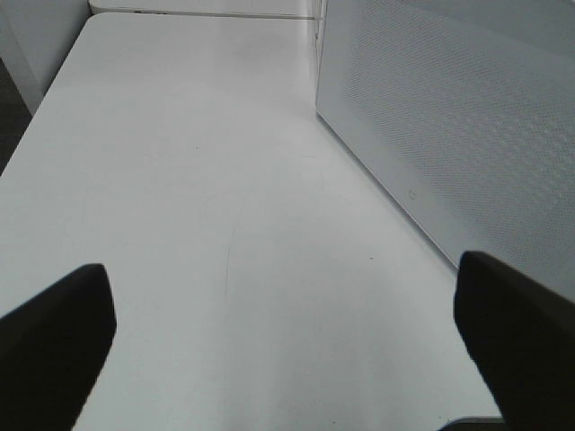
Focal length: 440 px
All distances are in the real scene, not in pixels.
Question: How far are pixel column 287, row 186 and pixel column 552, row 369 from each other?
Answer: 0.400m or so.

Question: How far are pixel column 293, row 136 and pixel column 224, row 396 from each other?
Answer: 0.298m or so.

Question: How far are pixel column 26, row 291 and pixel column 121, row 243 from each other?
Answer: 0.086m or so.

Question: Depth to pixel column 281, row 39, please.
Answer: 0.664m.

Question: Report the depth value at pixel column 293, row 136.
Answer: Somewhere near 0.529m.

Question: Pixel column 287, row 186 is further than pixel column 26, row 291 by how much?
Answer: 0.088m behind.

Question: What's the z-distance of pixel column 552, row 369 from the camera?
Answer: Estimated at 0.084m.

